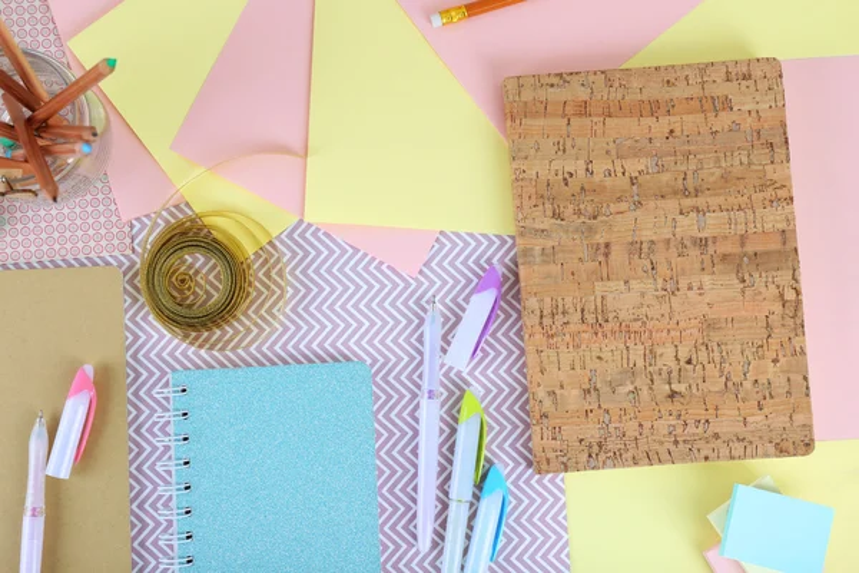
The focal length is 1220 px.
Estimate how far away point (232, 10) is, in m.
0.665
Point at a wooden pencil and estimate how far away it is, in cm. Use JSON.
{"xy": [72, 92], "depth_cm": 57.4}
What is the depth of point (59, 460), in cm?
64.9
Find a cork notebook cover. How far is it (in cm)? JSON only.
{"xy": [659, 265], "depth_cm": 64.6}
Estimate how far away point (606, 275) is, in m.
0.648
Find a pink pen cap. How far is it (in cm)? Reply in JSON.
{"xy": [73, 424], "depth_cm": 65.1}
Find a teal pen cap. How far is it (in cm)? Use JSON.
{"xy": [487, 492], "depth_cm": 65.6}
